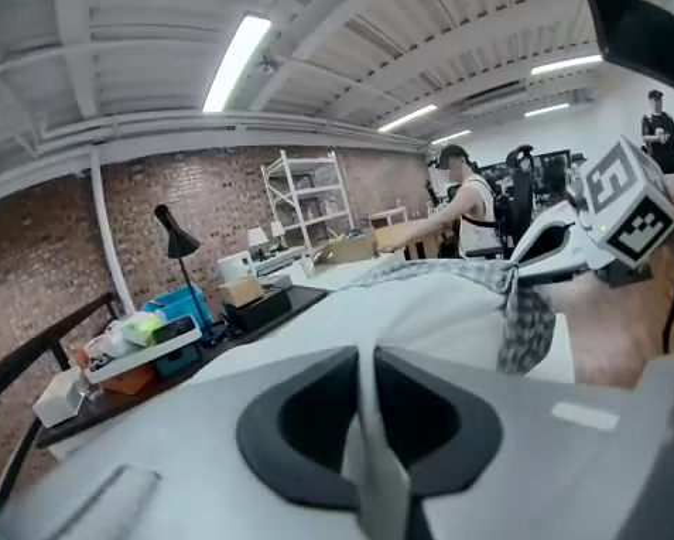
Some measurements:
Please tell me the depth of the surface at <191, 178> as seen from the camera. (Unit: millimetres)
roughly 2315 millimetres
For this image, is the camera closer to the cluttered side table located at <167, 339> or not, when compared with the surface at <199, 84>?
yes
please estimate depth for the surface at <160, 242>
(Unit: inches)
roughly 84 inches
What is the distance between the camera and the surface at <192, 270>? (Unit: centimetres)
roughly 240 centimetres
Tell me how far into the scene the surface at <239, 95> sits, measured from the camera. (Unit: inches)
roughly 85 inches
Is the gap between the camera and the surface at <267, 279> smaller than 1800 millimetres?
yes
